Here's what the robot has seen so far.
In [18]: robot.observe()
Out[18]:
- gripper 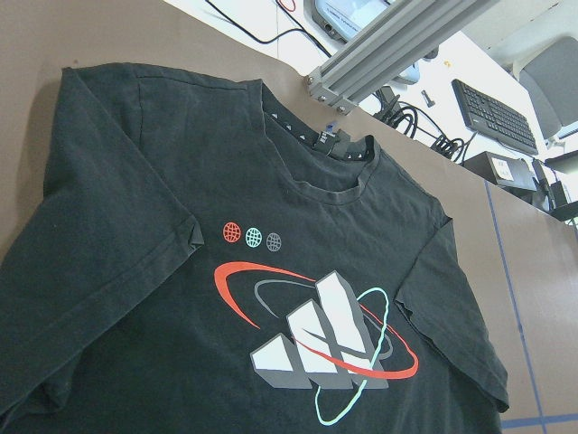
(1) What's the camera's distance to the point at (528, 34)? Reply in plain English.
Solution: Maybe 207.8 cm.
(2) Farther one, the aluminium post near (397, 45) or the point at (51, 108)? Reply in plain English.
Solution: The aluminium post near (397, 45) is the more distant one.
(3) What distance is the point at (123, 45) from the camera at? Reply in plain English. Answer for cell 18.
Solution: Estimated at 37.2 cm.
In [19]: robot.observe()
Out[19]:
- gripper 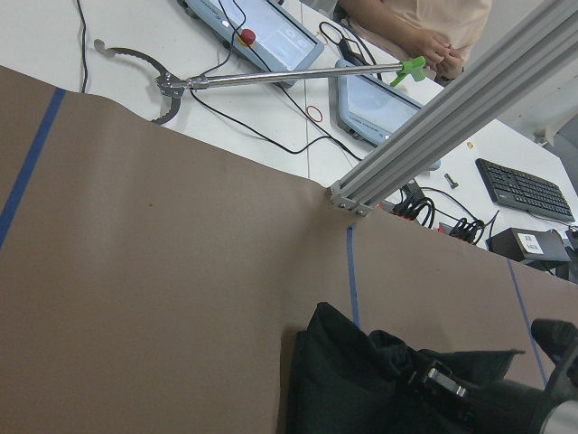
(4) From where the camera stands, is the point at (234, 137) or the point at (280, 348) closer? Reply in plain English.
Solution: The closer one is the point at (280, 348).
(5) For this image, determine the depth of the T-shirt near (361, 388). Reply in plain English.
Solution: 46.9 cm or so.
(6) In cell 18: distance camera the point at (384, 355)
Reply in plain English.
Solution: It's roughly 44.1 cm from the lens.
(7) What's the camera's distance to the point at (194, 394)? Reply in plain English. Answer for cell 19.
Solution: Roughly 38.9 cm.
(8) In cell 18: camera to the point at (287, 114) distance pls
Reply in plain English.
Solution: Roughly 47.0 cm from the viewpoint.
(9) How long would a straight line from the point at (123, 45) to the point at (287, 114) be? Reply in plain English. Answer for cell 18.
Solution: About 17.8 cm.
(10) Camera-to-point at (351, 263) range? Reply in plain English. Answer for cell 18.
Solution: It's about 45.7 cm away.
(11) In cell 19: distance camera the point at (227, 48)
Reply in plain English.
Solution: That's 83.8 cm.
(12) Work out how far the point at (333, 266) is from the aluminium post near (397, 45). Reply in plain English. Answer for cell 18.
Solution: Looks like 24.2 cm.
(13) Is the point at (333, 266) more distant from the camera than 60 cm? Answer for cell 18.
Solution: No
